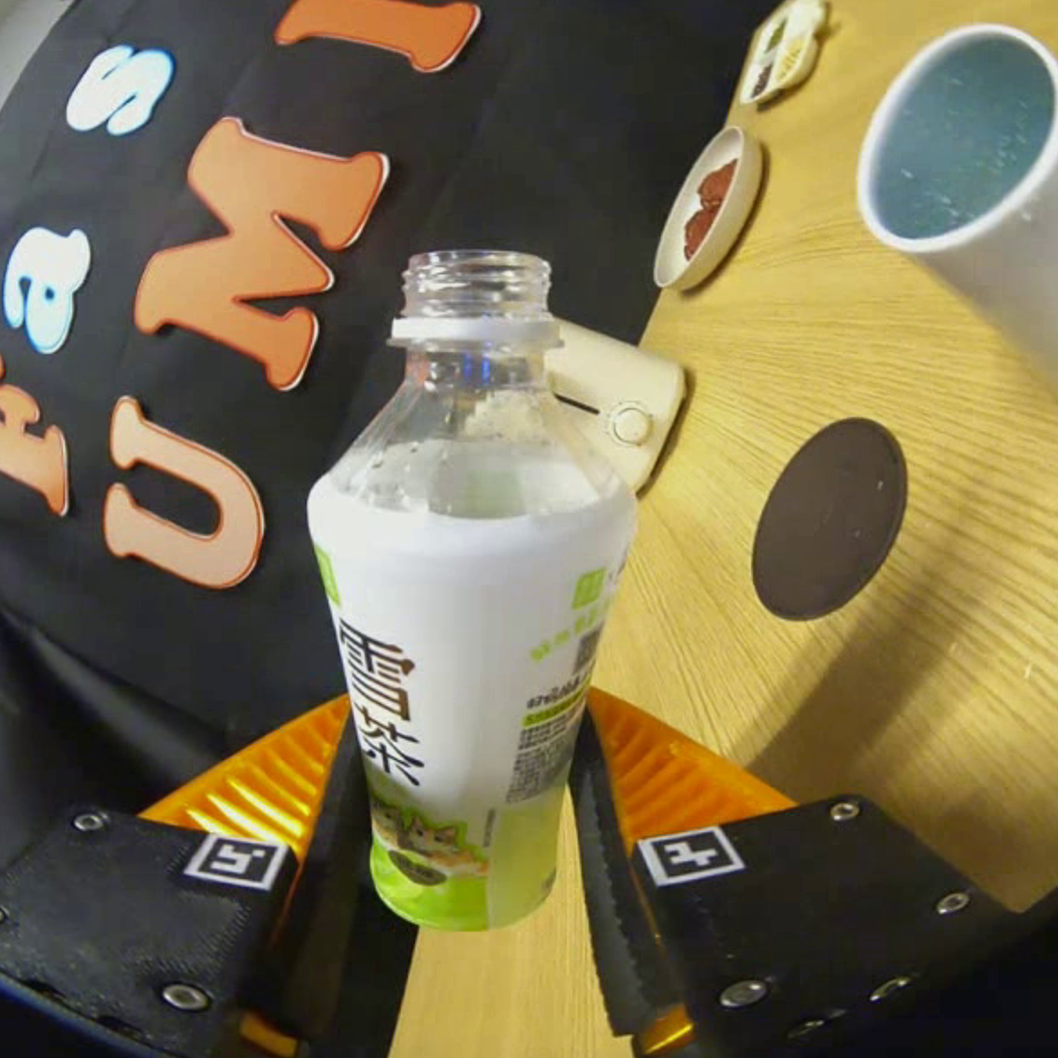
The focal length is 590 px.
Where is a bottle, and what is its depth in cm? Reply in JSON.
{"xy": [473, 513], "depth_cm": 8.2}
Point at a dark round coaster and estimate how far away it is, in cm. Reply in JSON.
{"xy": [835, 501], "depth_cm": 19.1}
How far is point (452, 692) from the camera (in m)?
0.09
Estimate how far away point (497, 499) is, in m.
0.08
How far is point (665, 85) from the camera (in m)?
0.57
